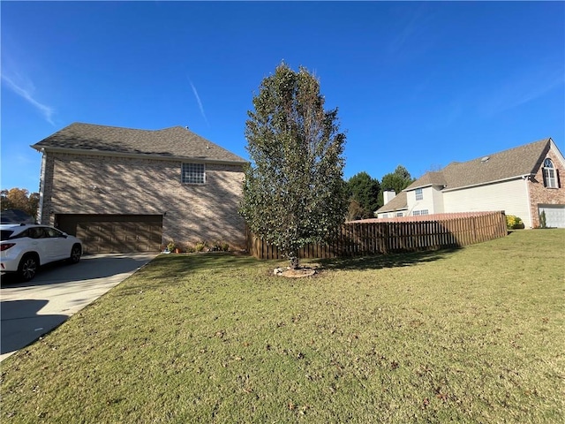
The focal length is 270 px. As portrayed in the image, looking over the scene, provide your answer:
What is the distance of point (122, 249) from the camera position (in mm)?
15117

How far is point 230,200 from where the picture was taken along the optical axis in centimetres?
1705

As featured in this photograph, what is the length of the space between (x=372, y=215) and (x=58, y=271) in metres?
44.0

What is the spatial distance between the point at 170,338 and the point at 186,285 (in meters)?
3.27

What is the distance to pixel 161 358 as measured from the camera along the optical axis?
327 cm

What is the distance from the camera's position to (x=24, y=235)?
7965mm

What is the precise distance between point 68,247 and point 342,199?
33.2 feet

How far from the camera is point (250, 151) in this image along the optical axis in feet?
28.1

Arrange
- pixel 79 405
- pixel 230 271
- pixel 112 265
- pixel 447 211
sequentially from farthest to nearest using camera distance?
pixel 447 211
pixel 112 265
pixel 230 271
pixel 79 405

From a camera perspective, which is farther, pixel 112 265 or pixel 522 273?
pixel 112 265

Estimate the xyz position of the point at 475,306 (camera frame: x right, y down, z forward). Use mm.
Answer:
(3372, 1644, 4793)

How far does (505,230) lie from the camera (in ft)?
55.2

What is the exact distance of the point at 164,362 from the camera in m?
3.17

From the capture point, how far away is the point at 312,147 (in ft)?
27.2

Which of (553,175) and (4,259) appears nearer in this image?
(4,259)

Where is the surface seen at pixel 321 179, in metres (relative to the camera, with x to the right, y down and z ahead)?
(1.14, -0.93, 7.95)

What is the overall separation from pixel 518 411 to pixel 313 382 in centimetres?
171

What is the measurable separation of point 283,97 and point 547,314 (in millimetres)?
7759

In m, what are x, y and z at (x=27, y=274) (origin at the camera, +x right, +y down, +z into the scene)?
(-7.38, 1.80, 7.94)

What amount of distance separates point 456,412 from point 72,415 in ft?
10.7

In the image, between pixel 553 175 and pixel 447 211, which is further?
pixel 447 211

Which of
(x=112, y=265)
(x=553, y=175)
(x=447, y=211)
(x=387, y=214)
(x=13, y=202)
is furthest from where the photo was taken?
(x=13, y=202)

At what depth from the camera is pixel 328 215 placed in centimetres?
799
